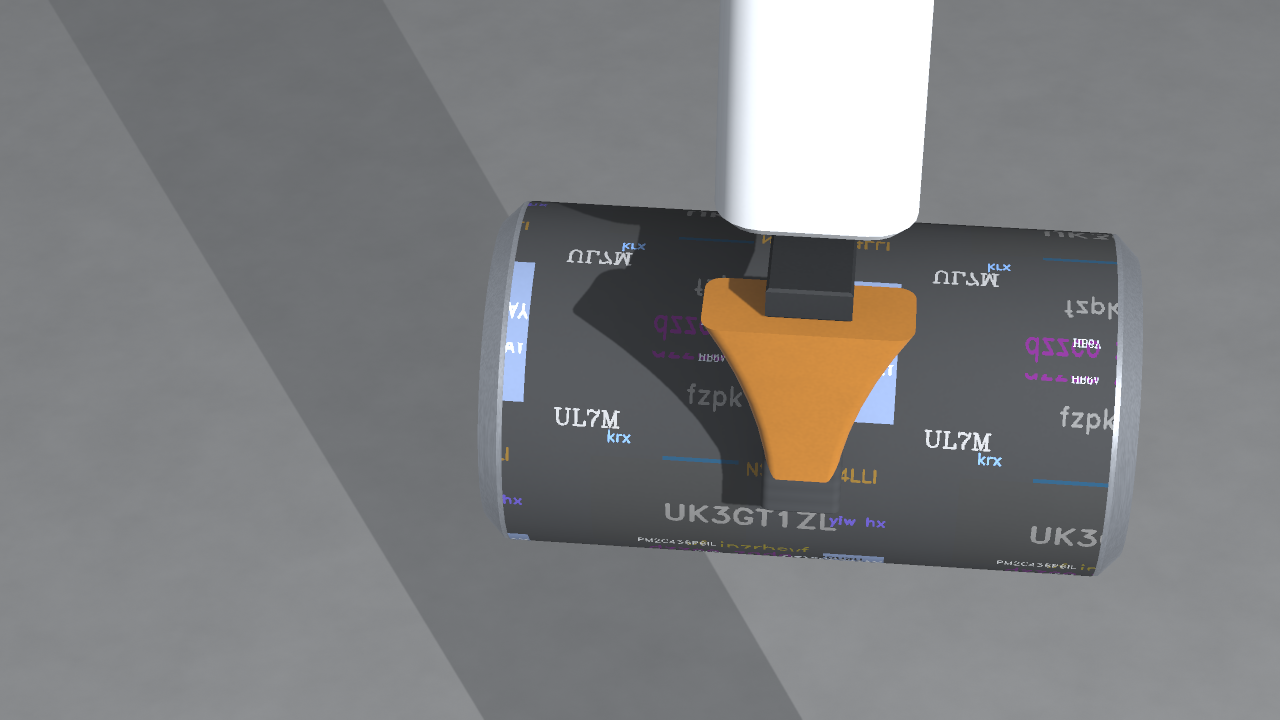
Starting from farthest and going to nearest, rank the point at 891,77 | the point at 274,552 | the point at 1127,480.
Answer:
the point at 274,552, the point at 1127,480, the point at 891,77

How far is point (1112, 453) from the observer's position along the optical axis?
569 millimetres

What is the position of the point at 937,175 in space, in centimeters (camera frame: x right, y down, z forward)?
(26.8, -16.6, 280.8)

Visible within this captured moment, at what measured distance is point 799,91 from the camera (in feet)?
1.74

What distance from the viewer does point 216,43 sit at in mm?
3082

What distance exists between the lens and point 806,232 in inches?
21.49

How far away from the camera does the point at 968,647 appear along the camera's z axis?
226.7 cm

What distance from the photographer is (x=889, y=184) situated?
540mm

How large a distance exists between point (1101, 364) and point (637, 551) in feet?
5.96

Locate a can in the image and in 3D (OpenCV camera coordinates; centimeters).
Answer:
[923,453], at (5.2, 1.7, 57.2)

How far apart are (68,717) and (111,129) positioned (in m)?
0.85

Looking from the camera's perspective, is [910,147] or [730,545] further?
[730,545]

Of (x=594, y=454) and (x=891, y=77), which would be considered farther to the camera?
(x=594, y=454)

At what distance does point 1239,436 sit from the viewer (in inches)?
96.90

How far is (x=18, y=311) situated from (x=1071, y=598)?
96.8 cm

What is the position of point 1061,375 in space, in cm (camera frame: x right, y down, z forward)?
(7.7, 0.3, 56.9)

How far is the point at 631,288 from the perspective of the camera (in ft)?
1.90

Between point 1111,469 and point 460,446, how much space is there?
1947 mm
